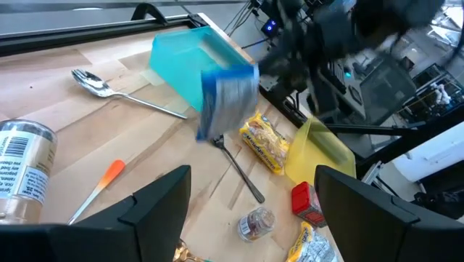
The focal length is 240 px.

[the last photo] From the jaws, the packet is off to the right as seen in the photo.
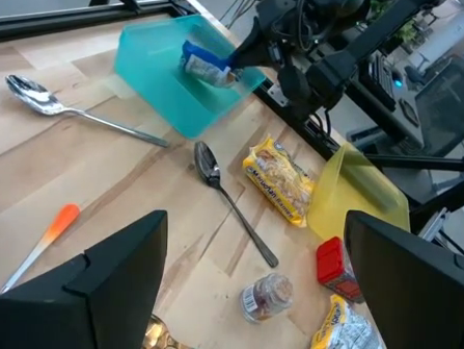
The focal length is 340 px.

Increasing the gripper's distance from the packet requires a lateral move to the left.
